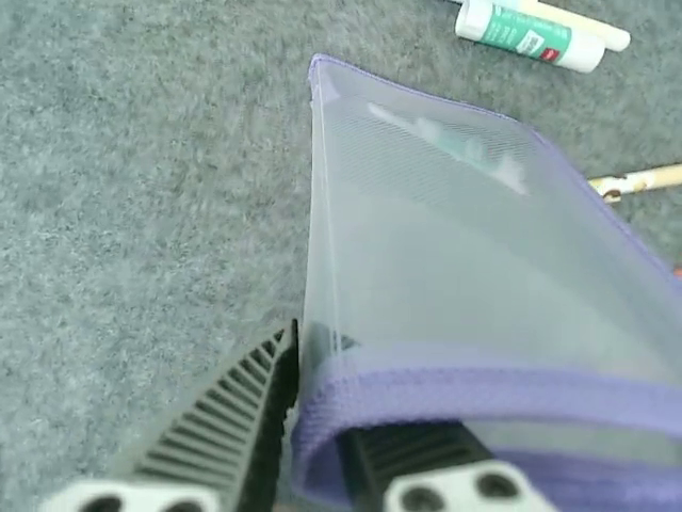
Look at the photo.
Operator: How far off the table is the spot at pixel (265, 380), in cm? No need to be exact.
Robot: 15 cm
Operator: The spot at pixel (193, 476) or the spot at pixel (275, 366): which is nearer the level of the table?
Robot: the spot at pixel (275, 366)
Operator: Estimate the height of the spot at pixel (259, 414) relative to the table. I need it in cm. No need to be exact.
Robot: 16 cm
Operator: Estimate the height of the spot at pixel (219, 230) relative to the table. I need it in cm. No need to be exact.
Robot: 0 cm
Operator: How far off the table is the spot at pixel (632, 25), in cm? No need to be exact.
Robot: 0 cm
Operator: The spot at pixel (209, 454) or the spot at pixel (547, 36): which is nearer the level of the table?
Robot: the spot at pixel (547, 36)
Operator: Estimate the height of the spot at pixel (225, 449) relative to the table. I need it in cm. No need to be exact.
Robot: 17 cm
